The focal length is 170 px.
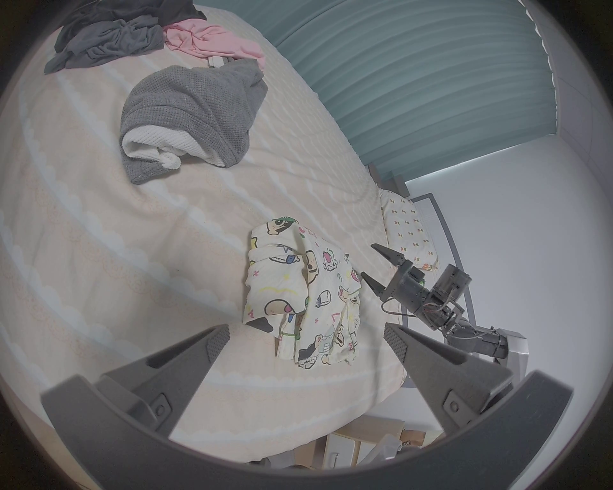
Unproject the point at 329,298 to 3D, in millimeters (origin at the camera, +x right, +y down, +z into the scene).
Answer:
(36, 79, 239)

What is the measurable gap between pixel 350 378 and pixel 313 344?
0.745ft

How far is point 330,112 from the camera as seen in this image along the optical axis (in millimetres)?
1133

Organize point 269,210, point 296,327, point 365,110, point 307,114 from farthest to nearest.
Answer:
point 365,110
point 307,114
point 269,210
point 296,327

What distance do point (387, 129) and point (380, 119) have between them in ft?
0.385

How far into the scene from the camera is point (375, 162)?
151.1 centimetres

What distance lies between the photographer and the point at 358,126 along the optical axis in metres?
1.196

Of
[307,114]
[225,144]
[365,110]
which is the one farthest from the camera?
[365,110]

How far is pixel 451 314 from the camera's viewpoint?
0.234 metres

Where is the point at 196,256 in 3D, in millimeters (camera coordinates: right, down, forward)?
(-120, 13, 161)

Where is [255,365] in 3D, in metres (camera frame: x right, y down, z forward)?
(-0.062, 0.150, 0.174)

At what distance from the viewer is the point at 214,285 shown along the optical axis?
0.556 ft

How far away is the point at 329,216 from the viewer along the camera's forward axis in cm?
43.2

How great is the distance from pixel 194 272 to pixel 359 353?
0.439 m

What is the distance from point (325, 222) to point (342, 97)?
1.278 metres

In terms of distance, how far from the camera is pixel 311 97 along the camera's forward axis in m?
0.713

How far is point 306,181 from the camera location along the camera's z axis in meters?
0.385

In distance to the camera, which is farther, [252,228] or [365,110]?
[365,110]

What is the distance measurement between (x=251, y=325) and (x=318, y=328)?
94 mm

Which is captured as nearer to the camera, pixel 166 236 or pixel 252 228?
pixel 166 236

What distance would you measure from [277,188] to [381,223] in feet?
2.796

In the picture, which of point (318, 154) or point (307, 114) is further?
point (307, 114)

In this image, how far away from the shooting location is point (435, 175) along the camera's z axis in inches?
53.75
